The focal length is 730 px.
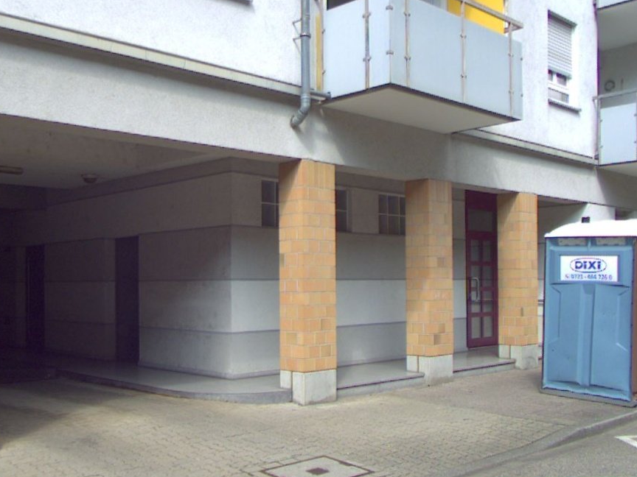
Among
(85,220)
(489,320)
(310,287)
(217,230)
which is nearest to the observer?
(310,287)

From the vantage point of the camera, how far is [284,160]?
8.86m

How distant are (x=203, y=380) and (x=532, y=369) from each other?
5.53 m

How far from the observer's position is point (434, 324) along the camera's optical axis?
1053 centimetres

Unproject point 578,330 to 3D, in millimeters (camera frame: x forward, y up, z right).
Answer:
(9884, -1148, 3249)

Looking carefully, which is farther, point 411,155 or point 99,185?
point 99,185

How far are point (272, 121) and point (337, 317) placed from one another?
95.0 inches

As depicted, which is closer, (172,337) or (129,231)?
(172,337)

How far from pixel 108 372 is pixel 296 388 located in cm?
428

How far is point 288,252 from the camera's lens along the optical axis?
8.77m

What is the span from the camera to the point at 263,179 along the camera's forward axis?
1011 cm

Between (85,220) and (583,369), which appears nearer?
(583,369)

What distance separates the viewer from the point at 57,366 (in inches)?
495

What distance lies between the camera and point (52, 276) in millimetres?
12812

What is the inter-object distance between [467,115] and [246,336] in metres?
4.03

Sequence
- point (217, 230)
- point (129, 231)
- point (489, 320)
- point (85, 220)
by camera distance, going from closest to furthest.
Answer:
1. point (217, 230)
2. point (129, 231)
3. point (85, 220)
4. point (489, 320)

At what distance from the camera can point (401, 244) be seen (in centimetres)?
1231

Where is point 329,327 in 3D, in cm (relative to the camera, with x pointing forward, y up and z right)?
(888, -104, 12)

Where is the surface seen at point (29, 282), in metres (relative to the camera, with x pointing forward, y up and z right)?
(13.77, -0.81, -5.68)

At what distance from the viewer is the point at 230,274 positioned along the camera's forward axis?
957 centimetres

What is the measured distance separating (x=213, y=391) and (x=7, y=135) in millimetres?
4093

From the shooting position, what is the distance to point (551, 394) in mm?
9866

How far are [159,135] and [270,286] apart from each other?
11.1ft
